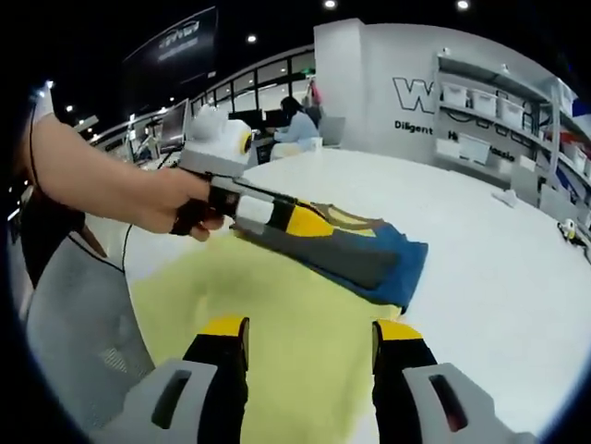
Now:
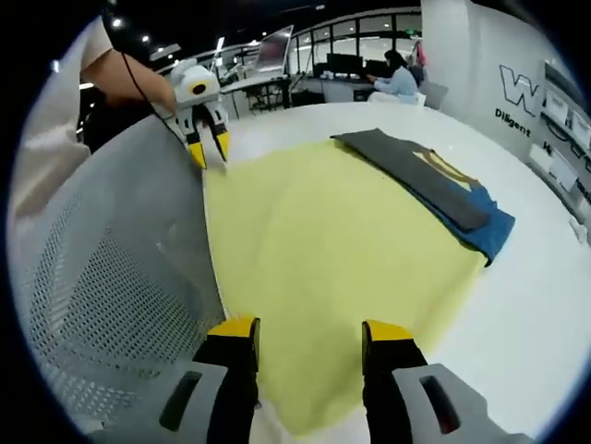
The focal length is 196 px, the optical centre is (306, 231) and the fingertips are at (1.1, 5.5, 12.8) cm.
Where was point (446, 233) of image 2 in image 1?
[354, 297]
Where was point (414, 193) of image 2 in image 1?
[313, 268]
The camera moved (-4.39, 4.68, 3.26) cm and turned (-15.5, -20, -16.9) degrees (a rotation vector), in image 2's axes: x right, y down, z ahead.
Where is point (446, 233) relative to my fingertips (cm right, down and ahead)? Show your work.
Same point in image 1: (354, 297)
Lens distortion: too large to triangulate
Estimated depth: about 18.7 cm
Right of the camera: about 16.4 cm
Down from the camera: about 0.2 cm
Offset = (right, down, depth) - fingertips = (16.4, 0.2, 18.7) - (1.1, 5.5, 12.8) = (15.3, -5.3, 5.9) cm
If I closed now, would that point be between the fingertips? no
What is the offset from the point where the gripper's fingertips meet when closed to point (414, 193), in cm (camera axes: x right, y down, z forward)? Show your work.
Same point in image 1: (313, 268)
Lens distortion: too large to triangulate
Estimated depth: about 23.7 cm
Right of the camera: about 14.8 cm
Down from the camera: about -5.2 cm
Offset = (right, down, depth) - fingertips = (14.8, -5.2, 23.7) - (1.1, 5.5, 12.8) = (13.7, -10.7, 10.9) cm
If I closed now, would that point be between the fingertips? no
